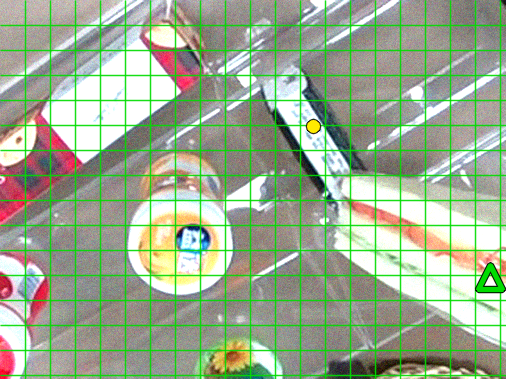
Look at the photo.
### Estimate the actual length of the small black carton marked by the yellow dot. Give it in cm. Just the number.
6.5

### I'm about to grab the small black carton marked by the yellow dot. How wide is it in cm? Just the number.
2.9

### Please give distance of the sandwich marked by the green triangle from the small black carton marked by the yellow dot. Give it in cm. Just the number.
11.4

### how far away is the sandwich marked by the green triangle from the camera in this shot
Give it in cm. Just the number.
31.2

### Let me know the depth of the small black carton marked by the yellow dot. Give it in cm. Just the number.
36.9

